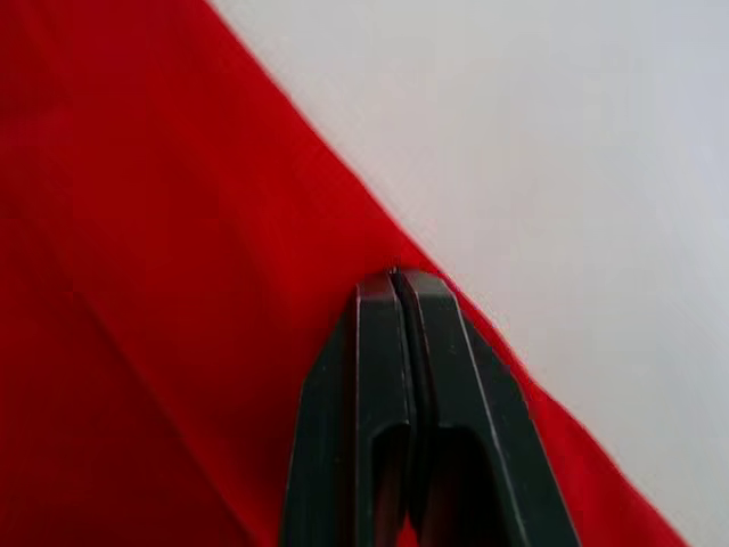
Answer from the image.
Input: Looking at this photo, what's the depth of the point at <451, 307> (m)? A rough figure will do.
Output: Approximately 0.08m
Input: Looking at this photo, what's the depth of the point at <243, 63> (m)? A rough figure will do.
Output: Approximately 0.11m
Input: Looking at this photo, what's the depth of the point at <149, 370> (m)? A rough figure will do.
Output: Approximately 0.09m
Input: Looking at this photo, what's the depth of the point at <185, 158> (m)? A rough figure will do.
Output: Approximately 0.10m
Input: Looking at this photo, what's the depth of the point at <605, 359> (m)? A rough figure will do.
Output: Approximately 0.10m
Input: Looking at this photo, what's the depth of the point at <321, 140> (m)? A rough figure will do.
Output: Approximately 0.11m
